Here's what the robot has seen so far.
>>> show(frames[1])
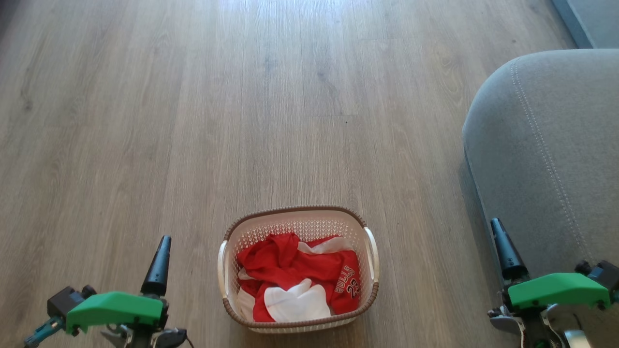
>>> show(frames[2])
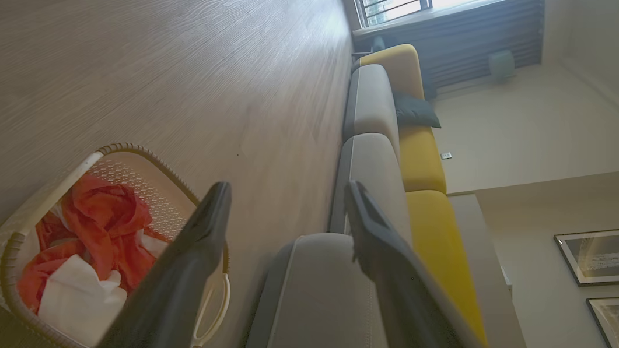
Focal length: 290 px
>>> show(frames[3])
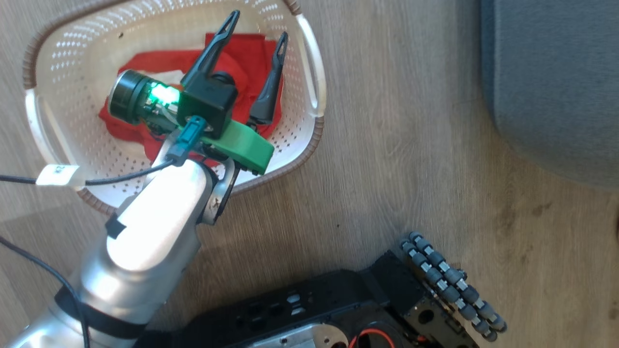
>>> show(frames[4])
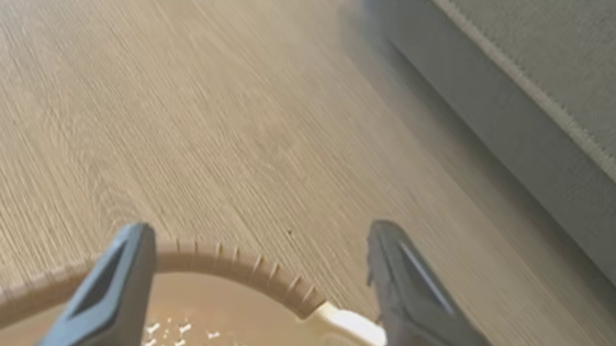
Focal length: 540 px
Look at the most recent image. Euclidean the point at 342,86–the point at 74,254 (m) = 0.28
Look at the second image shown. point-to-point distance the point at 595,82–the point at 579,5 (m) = 0.89
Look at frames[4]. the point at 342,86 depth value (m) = 0.50
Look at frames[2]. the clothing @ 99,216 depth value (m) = 0.38
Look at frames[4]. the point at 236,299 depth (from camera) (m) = 0.20
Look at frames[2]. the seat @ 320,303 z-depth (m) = 0.68
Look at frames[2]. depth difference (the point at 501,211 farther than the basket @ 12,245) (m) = 2.32
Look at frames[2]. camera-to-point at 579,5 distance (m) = 3.01
